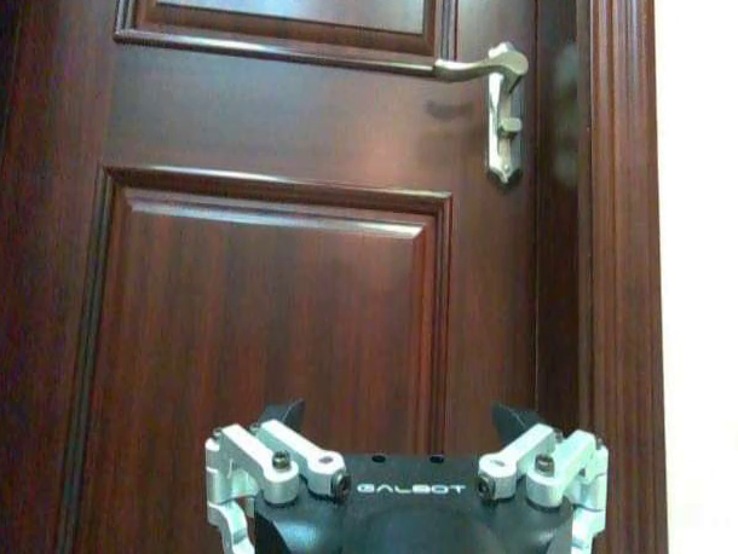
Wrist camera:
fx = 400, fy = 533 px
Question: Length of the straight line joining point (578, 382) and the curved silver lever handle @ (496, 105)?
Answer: 0.287 m

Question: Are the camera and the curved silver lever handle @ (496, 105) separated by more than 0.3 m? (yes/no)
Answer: yes

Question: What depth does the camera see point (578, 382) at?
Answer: 0.401 m

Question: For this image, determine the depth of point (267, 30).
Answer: 0.538 m

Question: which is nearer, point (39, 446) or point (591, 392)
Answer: point (591, 392)

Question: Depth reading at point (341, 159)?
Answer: 0.521 m

